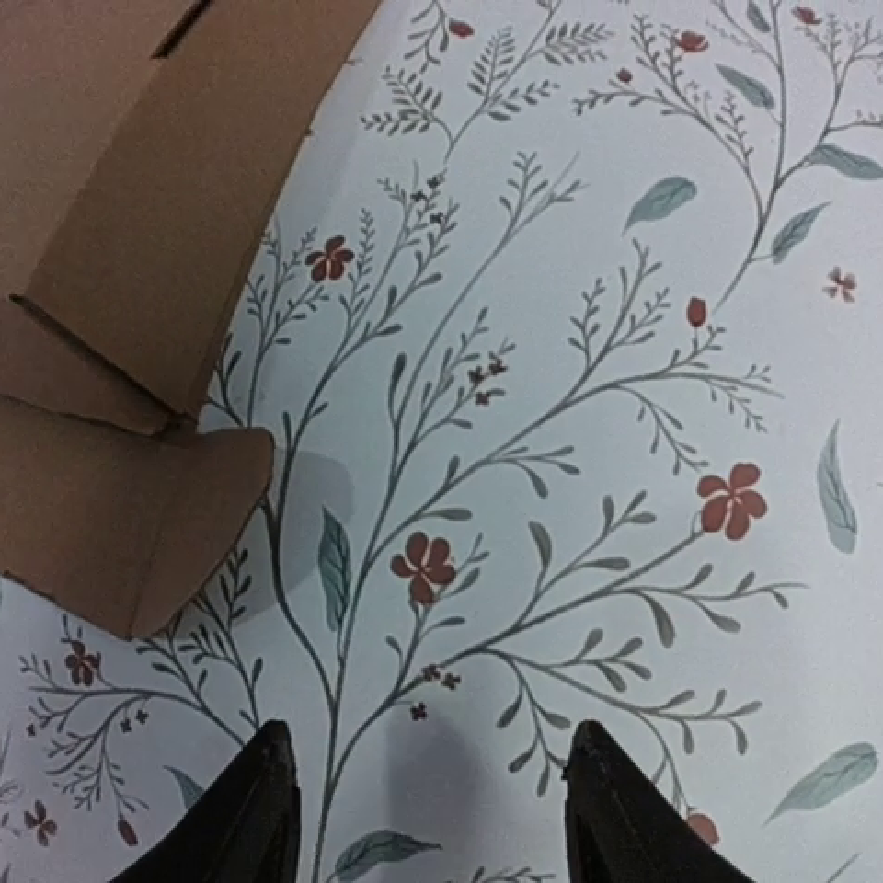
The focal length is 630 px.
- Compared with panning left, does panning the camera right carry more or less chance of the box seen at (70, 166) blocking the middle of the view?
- Less
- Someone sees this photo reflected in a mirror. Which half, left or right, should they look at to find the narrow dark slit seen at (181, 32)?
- Right
